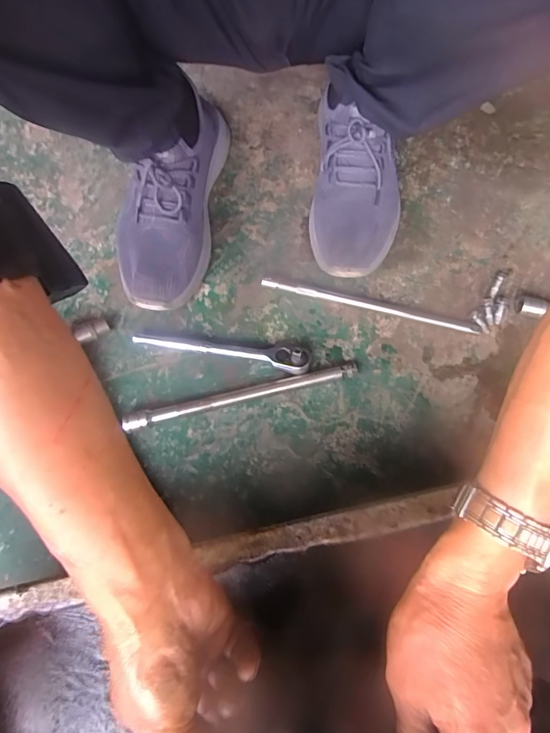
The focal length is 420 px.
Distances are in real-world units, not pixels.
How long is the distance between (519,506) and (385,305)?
305mm

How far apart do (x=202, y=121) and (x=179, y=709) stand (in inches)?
19.75

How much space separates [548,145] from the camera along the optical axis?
50.8cm

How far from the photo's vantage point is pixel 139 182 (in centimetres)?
45.8

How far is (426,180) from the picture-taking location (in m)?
0.509

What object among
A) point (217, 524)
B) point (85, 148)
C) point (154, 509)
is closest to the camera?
point (154, 509)

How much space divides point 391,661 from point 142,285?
0.395 m

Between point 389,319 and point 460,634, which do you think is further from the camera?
point 389,319

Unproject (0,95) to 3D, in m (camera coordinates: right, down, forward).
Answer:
(-0.174, -0.175, 0.284)

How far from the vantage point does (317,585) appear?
1.332 ft

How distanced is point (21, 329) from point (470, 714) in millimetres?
294

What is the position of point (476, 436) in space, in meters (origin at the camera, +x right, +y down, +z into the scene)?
(0.219, 0.074, 0.440)

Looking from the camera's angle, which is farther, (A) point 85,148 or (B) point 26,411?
(A) point 85,148

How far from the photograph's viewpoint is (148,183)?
44.5 centimetres

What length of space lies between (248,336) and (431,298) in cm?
21.6

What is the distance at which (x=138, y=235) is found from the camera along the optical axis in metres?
0.467

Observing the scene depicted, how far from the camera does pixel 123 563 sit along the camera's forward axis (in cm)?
23.2

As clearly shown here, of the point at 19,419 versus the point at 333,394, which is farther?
the point at 333,394

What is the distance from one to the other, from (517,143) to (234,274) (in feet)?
1.312

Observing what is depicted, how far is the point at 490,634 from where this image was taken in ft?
0.746

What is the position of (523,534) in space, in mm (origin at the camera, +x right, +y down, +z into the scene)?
(132, 88, 215)

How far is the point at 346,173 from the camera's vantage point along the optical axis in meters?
0.450

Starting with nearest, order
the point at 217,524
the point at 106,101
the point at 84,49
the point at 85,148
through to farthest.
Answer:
the point at 84,49, the point at 106,101, the point at 217,524, the point at 85,148
